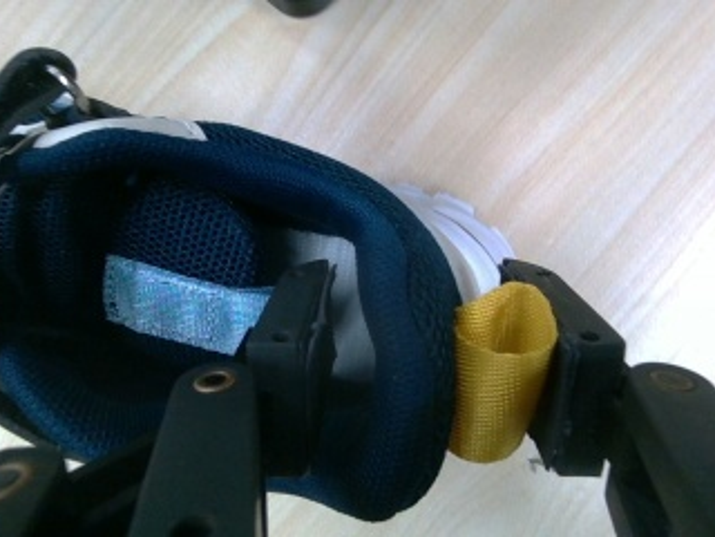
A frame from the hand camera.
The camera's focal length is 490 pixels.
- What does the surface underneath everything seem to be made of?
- It seems to be made of light wood or a wood-look laminate.
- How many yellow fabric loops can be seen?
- Just one.
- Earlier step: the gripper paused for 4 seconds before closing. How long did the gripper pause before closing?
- 4 seconds.
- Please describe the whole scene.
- A navy mesh shoe with a yellow loop at its heel is on a pale wood-grain surface. Two black gripper fingers reach in from the bottom, one inside the shoe opening and the other just outside the heel.
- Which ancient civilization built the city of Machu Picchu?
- The Inca civilization built Machu Picchu.
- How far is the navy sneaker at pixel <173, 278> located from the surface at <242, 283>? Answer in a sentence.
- The segment joining the navy sneaker at pixel <173, 278> and the surface at <242, 283> has a length of 2.2 cm.
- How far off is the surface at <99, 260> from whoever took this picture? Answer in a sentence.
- Measured from the camera, the surface at <99, 260> is 12.1 cm away.
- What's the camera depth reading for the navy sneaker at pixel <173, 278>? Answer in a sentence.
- The navy sneaker at pixel <173, 278> is at a depth of 12.2 cm.
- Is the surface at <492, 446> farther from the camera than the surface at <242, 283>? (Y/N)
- N
